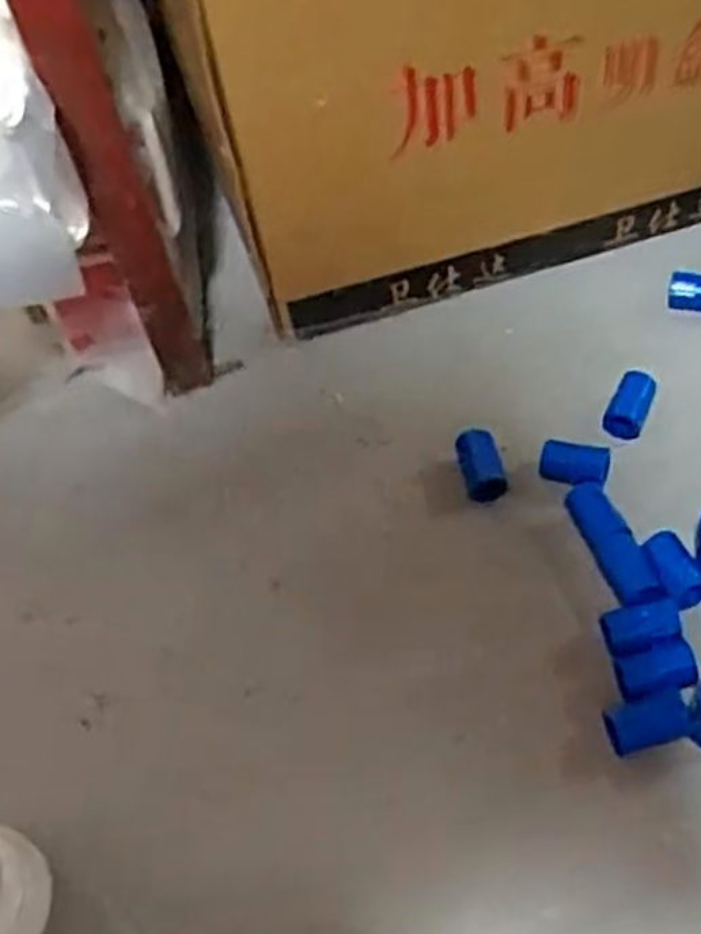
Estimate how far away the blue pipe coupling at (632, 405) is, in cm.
64.1
